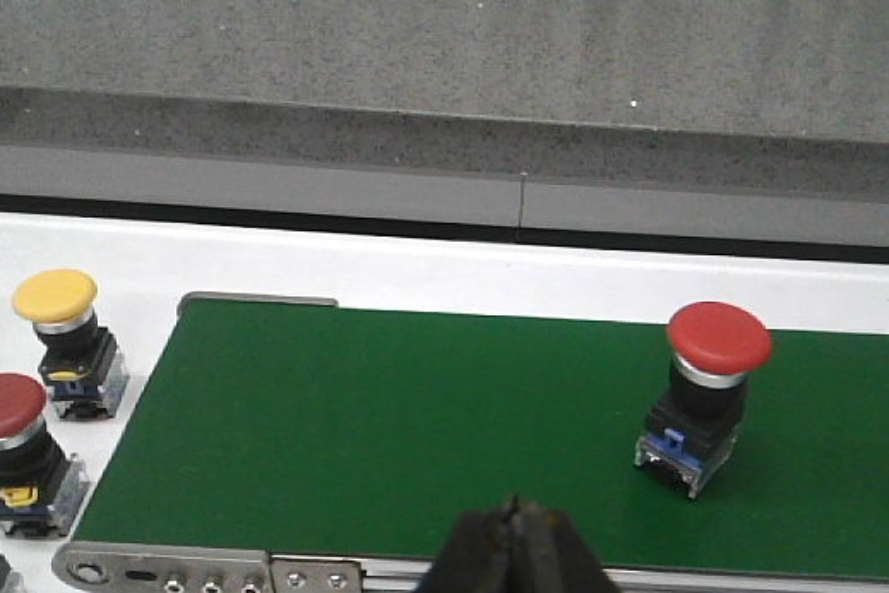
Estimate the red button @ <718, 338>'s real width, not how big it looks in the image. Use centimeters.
3.7
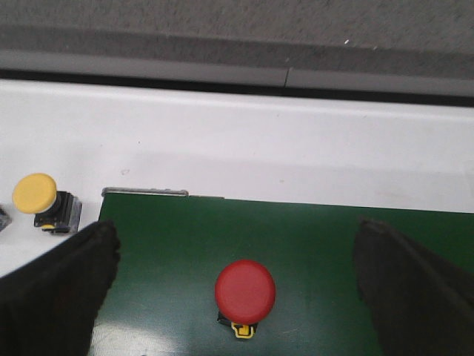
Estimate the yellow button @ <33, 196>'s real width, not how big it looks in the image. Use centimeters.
3.6
